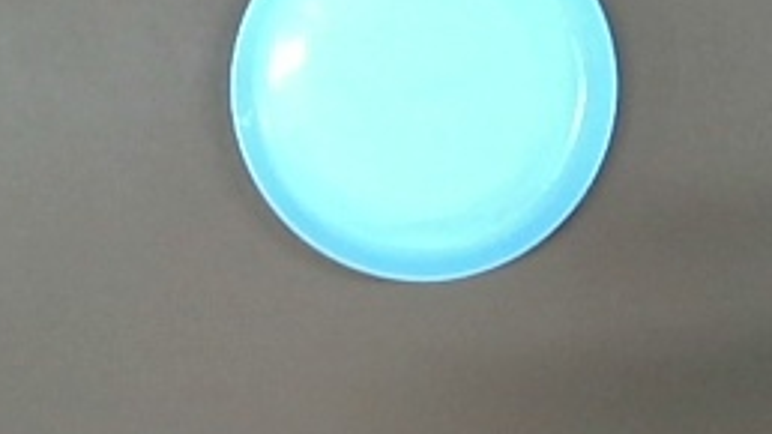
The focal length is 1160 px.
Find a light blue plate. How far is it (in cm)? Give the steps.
Location: (426, 49)
Endpoints: (231, 86), (614, 86)
Size in the image = 614 − 231 = 383 px
Physical size ≈ 18.5 cm
Distance from the camera = focal length × physical size / size in the image = 1160 × 18.5 / 383 = 56.0 cm
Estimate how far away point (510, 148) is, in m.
0.572
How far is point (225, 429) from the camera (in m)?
0.593
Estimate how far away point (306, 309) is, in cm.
58.7
